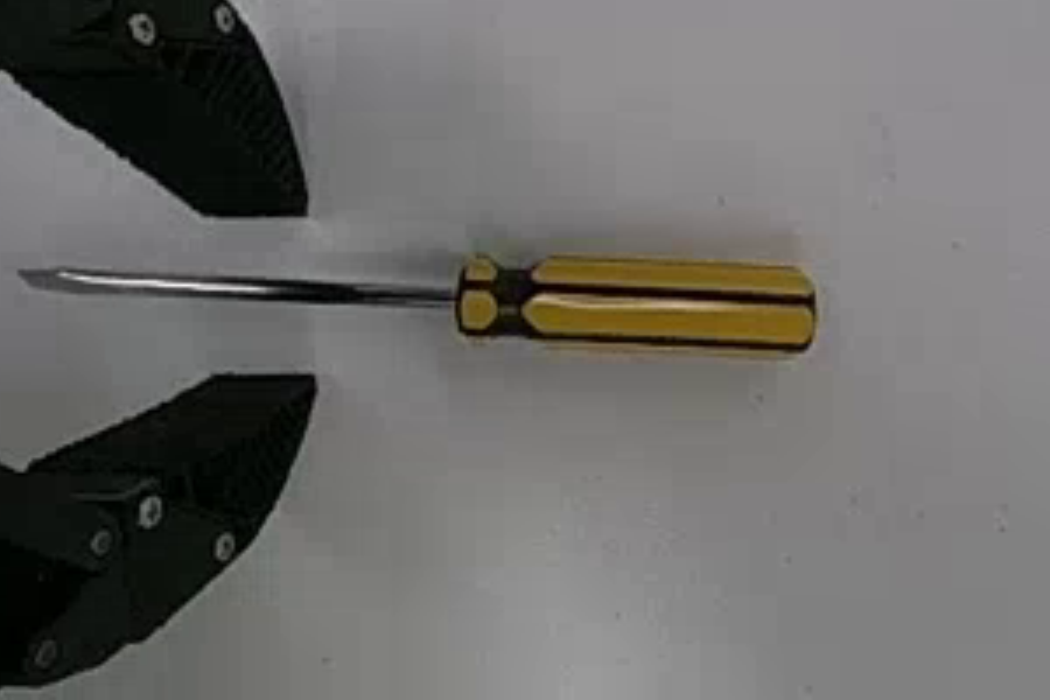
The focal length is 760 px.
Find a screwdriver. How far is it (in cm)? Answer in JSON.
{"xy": [586, 302], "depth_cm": 15.5}
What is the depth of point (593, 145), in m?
0.176
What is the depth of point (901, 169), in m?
0.176
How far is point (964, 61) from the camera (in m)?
0.173
